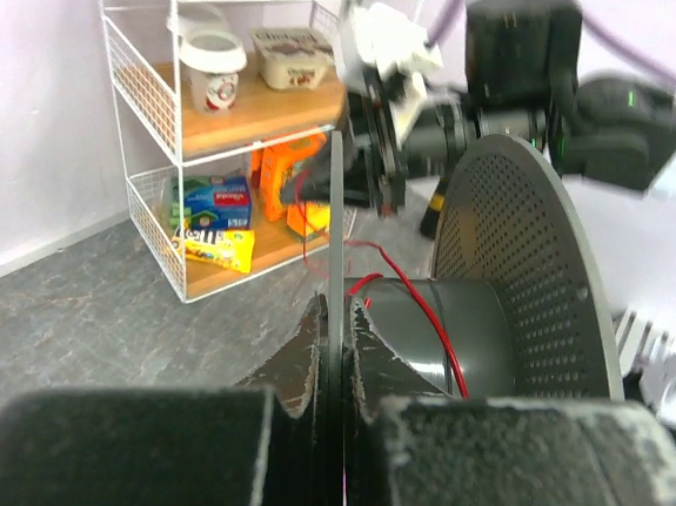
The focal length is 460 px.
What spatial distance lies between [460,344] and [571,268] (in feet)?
0.178

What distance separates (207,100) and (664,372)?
23.28 inches

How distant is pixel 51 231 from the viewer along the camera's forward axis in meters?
0.676

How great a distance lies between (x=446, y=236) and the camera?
0.766 ft

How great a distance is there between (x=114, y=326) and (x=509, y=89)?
0.548 meters

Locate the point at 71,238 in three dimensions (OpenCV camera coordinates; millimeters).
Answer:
(-397, -21, 686)

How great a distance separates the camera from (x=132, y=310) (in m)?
0.628

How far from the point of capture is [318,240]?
0.776 meters

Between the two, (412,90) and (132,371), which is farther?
(132,371)

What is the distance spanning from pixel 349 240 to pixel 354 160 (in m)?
0.483

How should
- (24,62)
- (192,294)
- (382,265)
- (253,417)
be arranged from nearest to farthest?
(253,417) → (24,62) → (192,294) → (382,265)

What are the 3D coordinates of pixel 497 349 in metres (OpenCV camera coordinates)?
(0.059, 0.036, 0.170)

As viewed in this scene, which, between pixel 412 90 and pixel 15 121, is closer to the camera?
pixel 412 90

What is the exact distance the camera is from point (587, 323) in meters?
0.126

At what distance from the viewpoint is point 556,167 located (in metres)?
0.326

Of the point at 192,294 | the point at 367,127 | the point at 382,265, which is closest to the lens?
the point at 367,127

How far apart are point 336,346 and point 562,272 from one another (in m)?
0.078

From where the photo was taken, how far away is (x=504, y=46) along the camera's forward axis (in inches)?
11.07

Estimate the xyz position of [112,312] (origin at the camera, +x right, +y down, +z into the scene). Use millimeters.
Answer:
(-302, 80, 618)

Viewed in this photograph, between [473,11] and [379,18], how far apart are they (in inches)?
2.59

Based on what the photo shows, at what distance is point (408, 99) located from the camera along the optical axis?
0.907 ft

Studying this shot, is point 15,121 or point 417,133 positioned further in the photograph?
point 15,121

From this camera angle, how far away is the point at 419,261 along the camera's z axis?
0.810 m
